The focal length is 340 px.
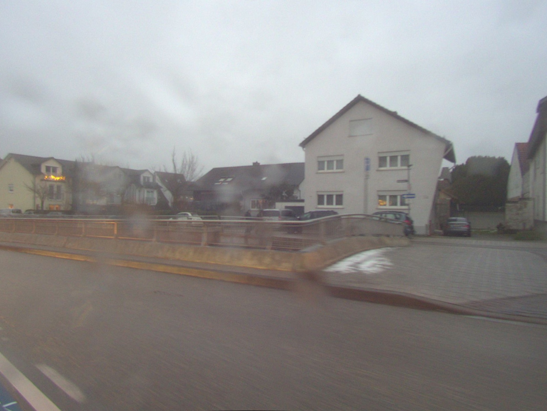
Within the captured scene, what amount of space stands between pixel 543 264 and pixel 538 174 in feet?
81.5

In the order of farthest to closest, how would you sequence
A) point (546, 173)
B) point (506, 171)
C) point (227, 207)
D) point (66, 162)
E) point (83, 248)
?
point (66, 162), point (506, 171), point (227, 207), point (546, 173), point (83, 248)

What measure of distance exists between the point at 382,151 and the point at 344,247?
744 inches

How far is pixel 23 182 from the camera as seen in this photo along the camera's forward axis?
1833 inches

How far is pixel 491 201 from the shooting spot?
47813 mm

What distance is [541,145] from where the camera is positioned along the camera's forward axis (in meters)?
25.5

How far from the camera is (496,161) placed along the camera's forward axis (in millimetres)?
47275

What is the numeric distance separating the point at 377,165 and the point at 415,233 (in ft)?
19.0

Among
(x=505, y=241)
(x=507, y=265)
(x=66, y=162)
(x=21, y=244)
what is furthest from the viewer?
(x=66, y=162)

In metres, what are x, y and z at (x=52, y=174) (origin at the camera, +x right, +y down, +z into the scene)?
(-31.84, -4.38, 47.18)

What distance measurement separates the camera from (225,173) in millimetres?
49905

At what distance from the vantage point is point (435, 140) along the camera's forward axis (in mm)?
23942

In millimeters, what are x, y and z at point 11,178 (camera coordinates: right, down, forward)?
(-38338, -3815, 47658)

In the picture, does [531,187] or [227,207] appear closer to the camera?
[531,187]

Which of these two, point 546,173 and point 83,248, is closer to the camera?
point 83,248

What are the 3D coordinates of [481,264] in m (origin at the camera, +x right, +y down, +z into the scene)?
(4.46, 1.22, 7.64)

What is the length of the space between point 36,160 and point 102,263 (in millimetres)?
51620

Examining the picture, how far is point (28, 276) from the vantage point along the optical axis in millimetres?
7364

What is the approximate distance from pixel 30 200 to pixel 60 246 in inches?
1696

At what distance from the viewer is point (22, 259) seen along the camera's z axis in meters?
10.3

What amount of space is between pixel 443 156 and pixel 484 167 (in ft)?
96.2

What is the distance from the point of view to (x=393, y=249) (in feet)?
32.9
